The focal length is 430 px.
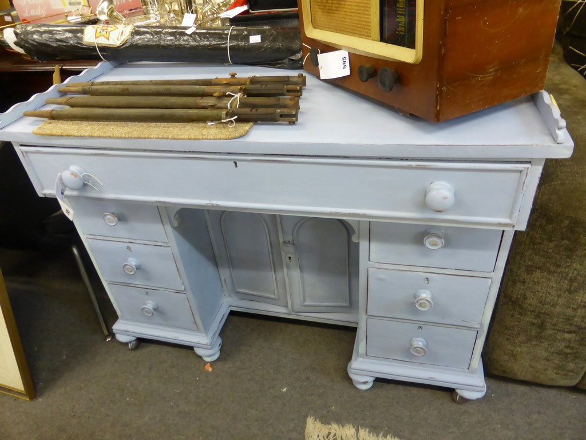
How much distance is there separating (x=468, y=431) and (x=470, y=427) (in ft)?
0.03

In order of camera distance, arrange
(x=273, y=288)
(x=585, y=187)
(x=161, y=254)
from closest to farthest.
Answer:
(x=585, y=187)
(x=161, y=254)
(x=273, y=288)

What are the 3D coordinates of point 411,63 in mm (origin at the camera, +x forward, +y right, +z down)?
(639, 177, -234)

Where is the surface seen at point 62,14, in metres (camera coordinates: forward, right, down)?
(1.36, -0.73, -0.65)

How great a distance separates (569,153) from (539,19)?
0.22 meters

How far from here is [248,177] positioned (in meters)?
0.74

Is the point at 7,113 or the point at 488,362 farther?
the point at 488,362

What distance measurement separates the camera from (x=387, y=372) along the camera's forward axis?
105cm

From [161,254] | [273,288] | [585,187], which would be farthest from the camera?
[273,288]

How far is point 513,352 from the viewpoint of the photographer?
102 cm

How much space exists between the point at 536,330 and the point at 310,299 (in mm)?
571

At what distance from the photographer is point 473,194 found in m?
0.66

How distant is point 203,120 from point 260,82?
15cm

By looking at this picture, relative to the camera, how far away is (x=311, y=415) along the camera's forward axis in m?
1.09

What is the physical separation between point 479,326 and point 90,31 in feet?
3.72

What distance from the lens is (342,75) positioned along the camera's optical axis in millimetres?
820

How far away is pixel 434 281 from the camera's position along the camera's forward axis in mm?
856

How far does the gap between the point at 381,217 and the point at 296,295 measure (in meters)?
0.58

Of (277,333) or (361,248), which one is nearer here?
(361,248)

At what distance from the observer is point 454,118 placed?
684mm

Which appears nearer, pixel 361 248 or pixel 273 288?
pixel 361 248

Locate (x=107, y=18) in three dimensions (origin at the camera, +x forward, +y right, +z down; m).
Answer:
(1.17, -0.51, -0.55)

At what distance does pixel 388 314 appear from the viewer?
951 mm
